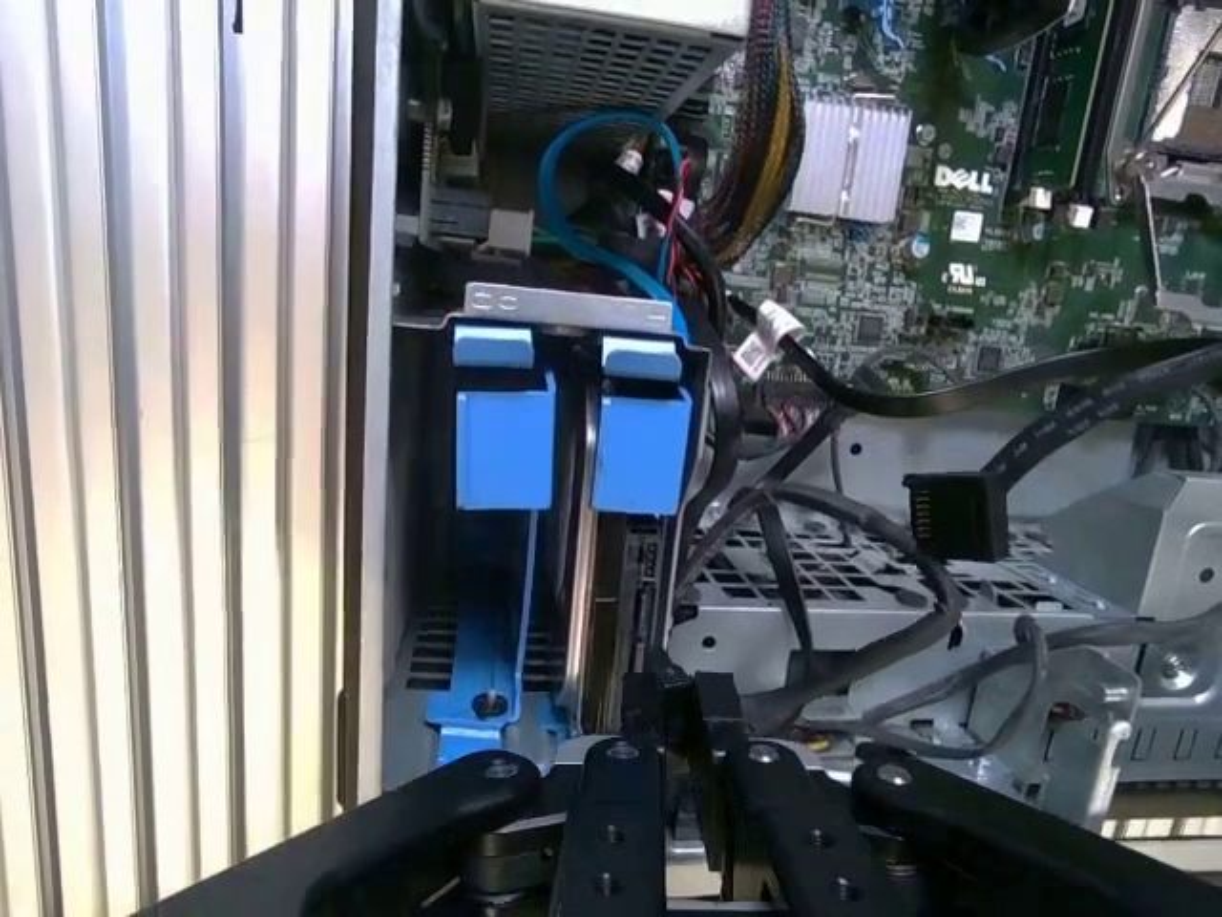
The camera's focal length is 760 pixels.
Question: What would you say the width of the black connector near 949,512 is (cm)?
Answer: Probably around 1.5 cm.

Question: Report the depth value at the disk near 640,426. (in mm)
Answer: 166 mm from the camera.

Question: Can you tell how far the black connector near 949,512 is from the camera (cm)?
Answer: 12.2 cm.

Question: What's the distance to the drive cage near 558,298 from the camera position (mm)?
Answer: Looks like 157 mm.

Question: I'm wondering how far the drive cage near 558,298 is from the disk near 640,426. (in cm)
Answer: Approximately 3.3 cm.

